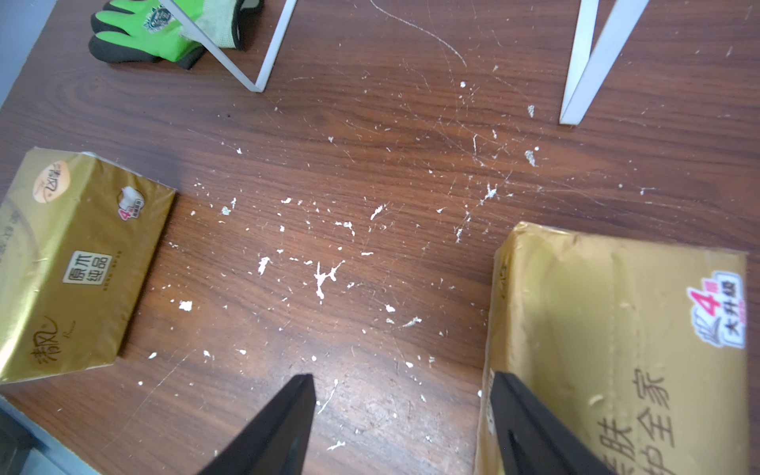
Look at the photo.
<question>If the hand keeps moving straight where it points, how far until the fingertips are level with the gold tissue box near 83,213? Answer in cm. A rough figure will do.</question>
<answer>13 centimeters</answer>
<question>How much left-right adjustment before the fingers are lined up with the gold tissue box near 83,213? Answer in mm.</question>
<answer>left: 249 millimeters</answer>
